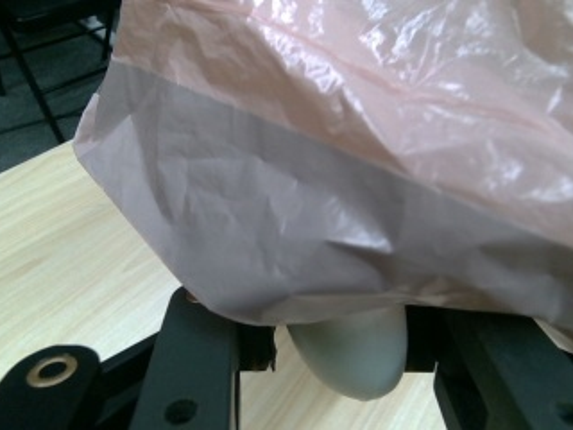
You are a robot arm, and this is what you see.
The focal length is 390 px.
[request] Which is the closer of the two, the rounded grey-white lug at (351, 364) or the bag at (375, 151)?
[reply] The bag
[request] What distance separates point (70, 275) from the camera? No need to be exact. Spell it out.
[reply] Thirty centimetres
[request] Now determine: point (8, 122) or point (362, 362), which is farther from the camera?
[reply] Point (8, 122)
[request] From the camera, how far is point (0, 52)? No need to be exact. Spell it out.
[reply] One hundred fifty-one centimetres
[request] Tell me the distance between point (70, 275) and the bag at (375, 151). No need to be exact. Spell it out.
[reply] Thirty-one centimetres
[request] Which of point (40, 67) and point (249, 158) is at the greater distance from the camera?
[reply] Point (40, 67)
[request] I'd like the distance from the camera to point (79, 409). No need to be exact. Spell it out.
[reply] Five centimetres
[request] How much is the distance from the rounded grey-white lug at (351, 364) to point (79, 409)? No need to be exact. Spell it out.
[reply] Five centimetres
